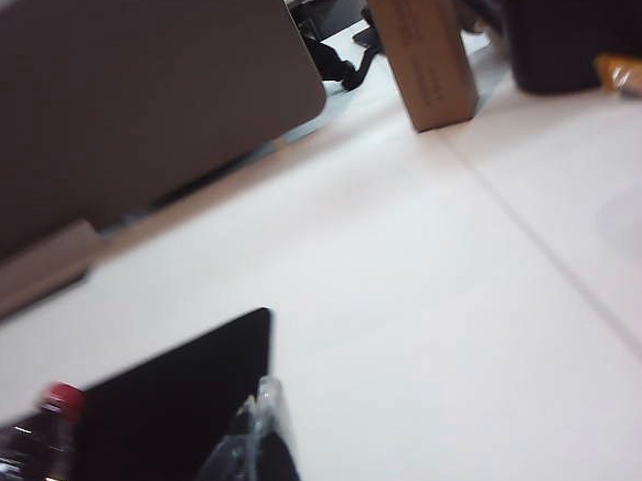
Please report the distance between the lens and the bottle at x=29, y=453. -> The depth is 352 mm.
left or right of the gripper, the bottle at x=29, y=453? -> Left, judging by the image.
